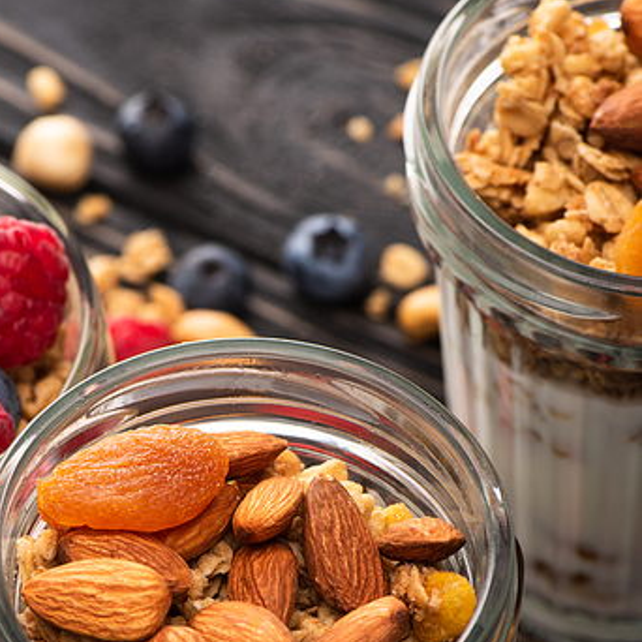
1. how wide the almond near column 102, row 599 is in m? No need to be exact.
0.01 meters
2. Length of the almond near column 102, row 599 (longest side)?
(A) 0.02 meters
(B) 0.01 meters
A
3. How long is it, the dried fruit in jar near column 136, row 481?
(A) 0.03 meters
(B) 0.05 meters
A
4. Of the raspberry near column 4, row 288 and the almond near column 102, row 599, which sits deeper in the scene?
(A) the raspberry
(B) the almond
A
